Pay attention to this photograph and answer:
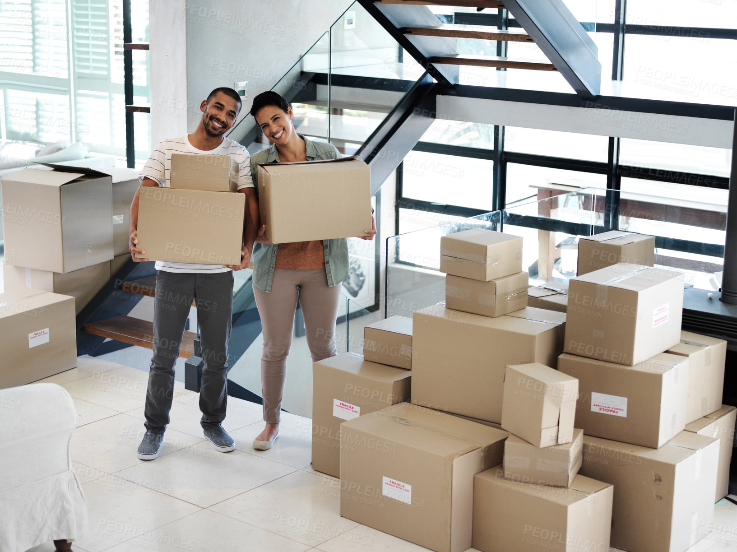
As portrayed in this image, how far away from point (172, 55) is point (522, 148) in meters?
2.81

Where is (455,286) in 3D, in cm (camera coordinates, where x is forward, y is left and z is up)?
(268, -30, -4)

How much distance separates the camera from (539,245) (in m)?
4.60

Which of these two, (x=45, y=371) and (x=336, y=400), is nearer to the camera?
(x=336, y=400)

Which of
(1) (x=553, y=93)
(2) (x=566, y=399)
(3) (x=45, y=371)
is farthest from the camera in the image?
(1) (x=553, y=93)

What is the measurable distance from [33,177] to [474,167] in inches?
145

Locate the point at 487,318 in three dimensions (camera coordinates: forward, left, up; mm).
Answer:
(2619, -396, -142)

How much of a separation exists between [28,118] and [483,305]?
16.1ft

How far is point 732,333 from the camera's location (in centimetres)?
278

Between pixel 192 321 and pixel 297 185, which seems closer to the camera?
pixel 297 185

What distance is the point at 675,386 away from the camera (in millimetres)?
2457

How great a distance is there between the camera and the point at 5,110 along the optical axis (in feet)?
20.1

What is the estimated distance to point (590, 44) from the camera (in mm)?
4211

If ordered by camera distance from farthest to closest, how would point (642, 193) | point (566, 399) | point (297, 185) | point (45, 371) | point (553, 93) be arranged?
point (642, 193)
point (553, 93)
point (45, 371)
point (297, 185)
point (566, 399)

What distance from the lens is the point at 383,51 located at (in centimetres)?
480

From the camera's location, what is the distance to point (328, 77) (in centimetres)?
466

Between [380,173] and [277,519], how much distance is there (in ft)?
9.11

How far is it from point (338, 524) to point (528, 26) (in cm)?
247

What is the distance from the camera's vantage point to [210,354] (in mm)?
3031

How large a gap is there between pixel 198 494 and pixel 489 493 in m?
1.08

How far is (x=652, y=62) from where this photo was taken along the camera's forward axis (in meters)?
5.20

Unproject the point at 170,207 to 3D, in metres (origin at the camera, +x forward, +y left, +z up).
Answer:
(2.79, 0.70, 0.24)

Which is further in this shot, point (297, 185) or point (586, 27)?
point (586, 27)
